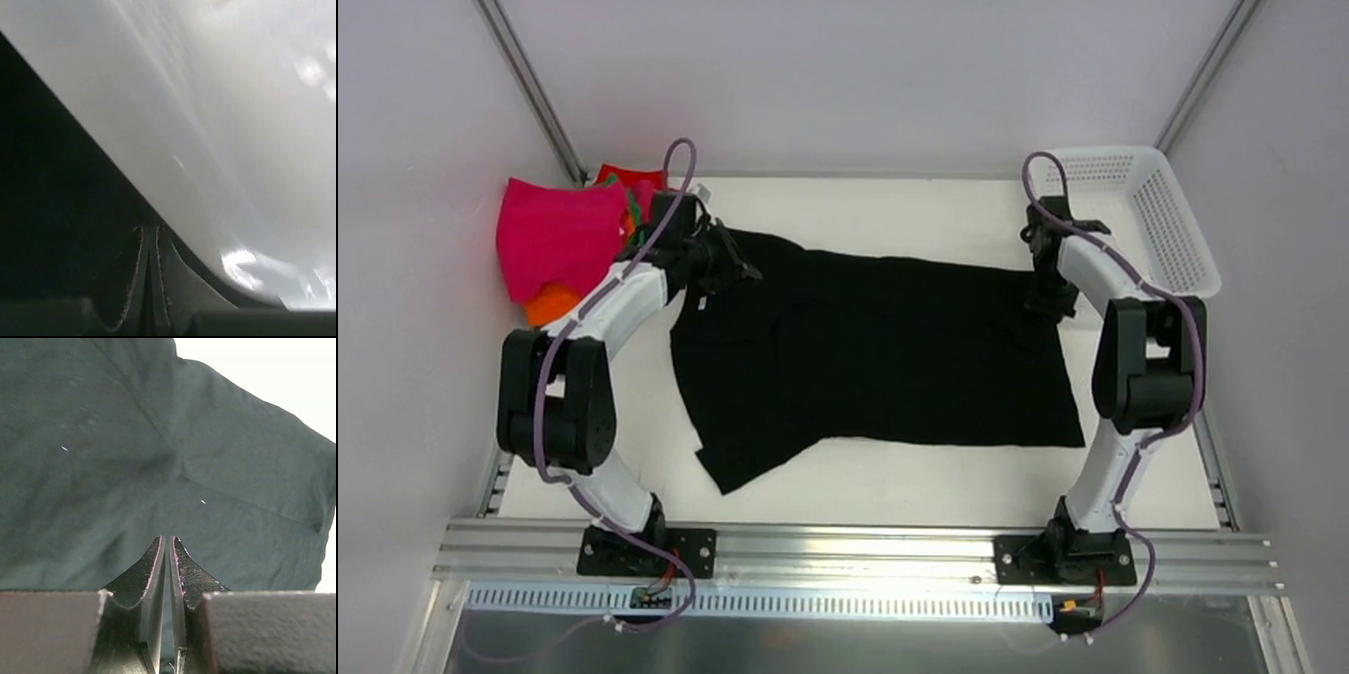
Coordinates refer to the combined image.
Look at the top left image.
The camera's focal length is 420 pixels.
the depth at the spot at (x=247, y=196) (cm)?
Maybe 24.0 centimetres.
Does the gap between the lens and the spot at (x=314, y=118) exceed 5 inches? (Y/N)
Y.
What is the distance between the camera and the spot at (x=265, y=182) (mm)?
Roughly 237 millimetres.
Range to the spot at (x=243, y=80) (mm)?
Around 213 millimetres.
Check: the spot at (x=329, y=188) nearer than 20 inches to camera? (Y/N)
Y.
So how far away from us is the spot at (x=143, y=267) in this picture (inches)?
Maybe 4.0 inches.
